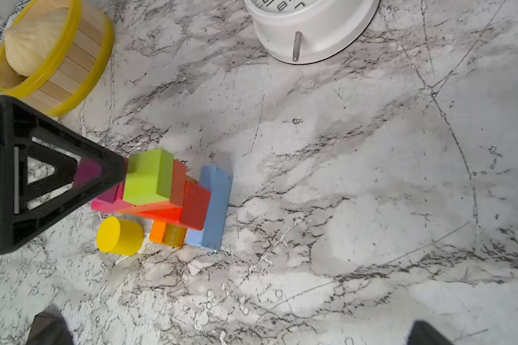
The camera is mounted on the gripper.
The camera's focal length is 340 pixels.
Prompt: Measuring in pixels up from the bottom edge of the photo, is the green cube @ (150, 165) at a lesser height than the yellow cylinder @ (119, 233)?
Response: no

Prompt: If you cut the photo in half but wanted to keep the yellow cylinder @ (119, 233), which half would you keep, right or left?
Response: left

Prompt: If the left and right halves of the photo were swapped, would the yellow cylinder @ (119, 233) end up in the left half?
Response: no

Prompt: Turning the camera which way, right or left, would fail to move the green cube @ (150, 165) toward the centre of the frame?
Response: right

